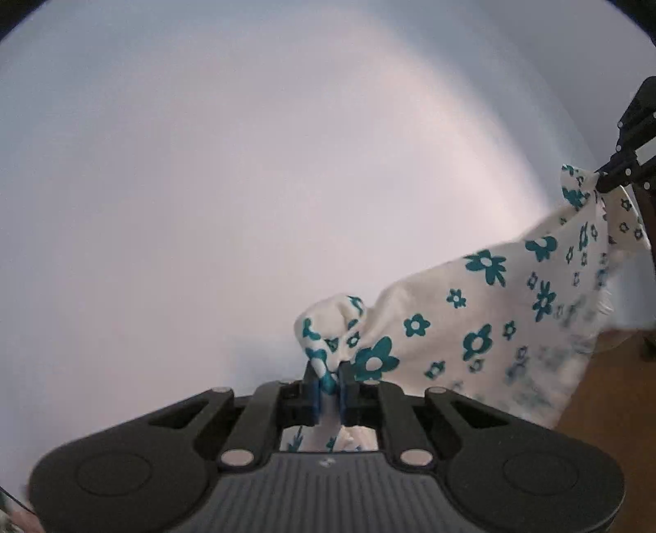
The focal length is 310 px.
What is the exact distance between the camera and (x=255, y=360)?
1.752 ft

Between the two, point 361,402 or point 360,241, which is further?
point 360,241

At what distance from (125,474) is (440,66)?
0.963 meters

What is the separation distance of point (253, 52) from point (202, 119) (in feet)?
0.742

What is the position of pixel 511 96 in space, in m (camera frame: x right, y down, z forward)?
(0.587, -0.632, 0.683)

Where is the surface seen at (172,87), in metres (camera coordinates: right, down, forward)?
(-0.345, -0.461, 0.494)

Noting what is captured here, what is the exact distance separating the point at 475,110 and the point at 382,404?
34.14 inches

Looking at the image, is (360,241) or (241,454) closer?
(241,454)

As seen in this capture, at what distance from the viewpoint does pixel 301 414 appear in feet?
0.321

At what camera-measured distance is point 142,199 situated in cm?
49.3

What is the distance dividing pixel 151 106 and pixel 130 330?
1.567ft

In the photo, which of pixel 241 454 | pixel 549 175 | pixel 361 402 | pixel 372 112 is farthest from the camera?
pixel 549 175

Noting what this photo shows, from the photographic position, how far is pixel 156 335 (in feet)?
1.634

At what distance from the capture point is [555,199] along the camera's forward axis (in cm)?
70.2

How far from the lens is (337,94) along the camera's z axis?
569mm

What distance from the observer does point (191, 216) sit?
51.5 centimetres

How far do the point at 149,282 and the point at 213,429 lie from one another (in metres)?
0.525

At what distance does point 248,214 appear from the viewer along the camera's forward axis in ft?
1.760

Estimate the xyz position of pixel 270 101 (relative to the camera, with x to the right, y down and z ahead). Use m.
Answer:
(-0.120, -0.406, 0.539)

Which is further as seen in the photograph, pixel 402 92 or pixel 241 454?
pixel 402 92

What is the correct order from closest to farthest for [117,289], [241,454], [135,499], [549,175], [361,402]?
[135,499] → [241,454] → [361,402] → [117,289] → [549,175]

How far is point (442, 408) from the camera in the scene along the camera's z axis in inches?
3.20

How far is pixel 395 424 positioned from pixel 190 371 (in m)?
0.523
